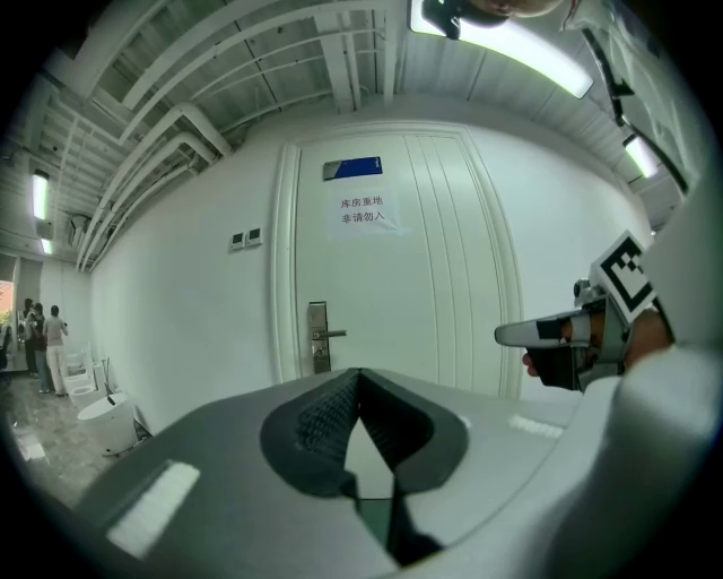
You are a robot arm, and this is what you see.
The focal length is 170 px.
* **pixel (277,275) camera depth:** 680 millimetres.
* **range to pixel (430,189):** 679 millimetres.
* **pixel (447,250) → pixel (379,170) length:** 490 millimetres.
